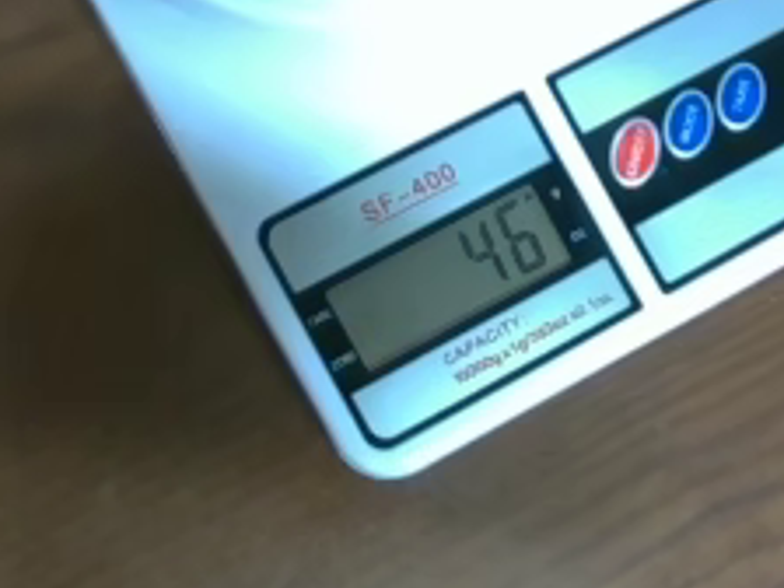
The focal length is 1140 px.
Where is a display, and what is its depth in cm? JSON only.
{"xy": [488, 257], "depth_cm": 24.8}
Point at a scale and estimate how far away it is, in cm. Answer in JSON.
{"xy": [512, 85], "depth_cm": 25.2}
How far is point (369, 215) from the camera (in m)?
0.246
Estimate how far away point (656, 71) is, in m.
0.257
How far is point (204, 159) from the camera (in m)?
0.243
